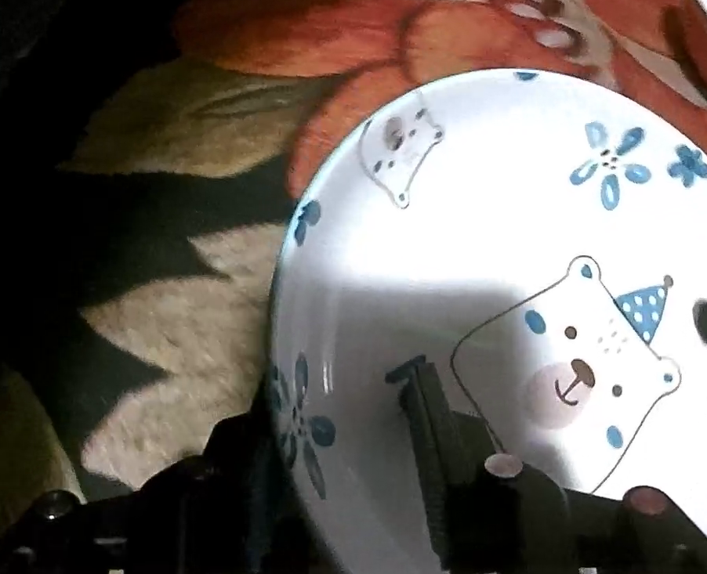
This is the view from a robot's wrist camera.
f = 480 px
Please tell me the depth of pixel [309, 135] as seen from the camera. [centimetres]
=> 16.4 cm
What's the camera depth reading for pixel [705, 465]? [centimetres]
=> 13.3 cm
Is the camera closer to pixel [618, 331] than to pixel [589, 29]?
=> yes
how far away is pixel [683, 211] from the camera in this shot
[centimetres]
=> 15.1 cm
